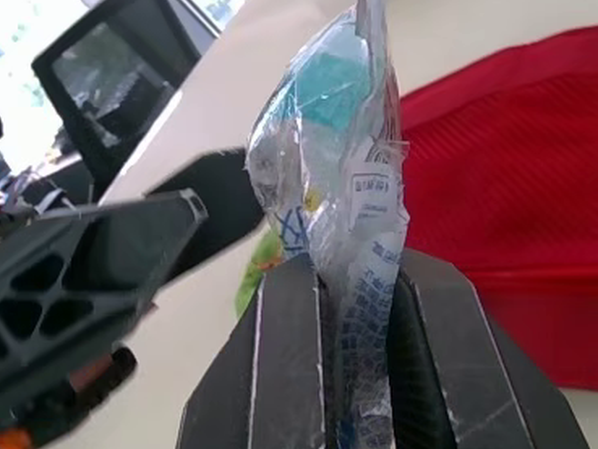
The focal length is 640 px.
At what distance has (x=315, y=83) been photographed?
9.5 cm

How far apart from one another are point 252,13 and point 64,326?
0.615 meters

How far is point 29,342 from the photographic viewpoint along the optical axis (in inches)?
5.44

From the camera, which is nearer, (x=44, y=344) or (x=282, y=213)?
(x=282, y=213)

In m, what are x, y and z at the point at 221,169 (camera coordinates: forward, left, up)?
(0.141, 0.017, 0.012)

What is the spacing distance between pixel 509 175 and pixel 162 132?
461mm

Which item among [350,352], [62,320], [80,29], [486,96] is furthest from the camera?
[80,29]

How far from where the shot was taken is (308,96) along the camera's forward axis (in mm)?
94

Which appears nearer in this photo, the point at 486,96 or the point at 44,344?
the point at 44,344

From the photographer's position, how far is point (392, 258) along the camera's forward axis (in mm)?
79

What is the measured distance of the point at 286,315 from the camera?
0.239ft

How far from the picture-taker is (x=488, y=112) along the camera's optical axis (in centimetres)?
31.2

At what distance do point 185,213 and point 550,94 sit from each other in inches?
8.77

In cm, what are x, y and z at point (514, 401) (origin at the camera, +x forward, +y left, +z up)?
(6.4, -2.2, -1.8)

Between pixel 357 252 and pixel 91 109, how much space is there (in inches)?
48.15

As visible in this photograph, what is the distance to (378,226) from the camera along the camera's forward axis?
79 mm

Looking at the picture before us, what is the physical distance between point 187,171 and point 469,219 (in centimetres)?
17.4

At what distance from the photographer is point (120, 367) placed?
0.573 feet

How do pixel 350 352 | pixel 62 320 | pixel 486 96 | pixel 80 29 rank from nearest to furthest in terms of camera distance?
pixel 350 352 → pixel 62 320 → pixel 486 96 → pixel 80 29

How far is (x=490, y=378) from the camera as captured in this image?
0.066 metres

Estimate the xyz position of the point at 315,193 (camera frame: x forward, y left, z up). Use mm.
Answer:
(87, -2, 4)

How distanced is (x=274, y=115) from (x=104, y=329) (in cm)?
6.9

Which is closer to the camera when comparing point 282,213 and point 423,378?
point 423,378
